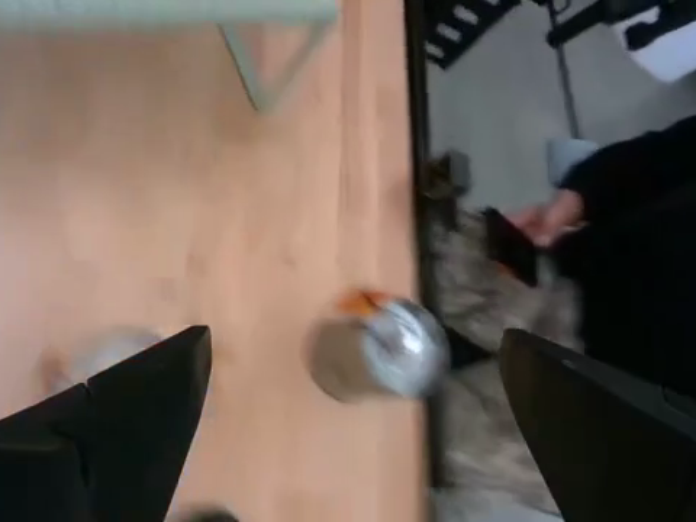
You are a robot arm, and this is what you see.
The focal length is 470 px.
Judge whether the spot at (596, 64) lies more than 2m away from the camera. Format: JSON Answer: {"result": true}
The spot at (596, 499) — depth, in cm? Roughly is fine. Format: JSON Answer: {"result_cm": 8}
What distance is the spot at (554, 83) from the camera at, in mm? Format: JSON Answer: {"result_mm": 2589}
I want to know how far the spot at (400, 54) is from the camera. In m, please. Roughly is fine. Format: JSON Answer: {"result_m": 0.61}
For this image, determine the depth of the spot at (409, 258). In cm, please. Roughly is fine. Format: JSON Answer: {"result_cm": 52}
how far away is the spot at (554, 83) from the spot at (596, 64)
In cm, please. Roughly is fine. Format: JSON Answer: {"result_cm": 53}
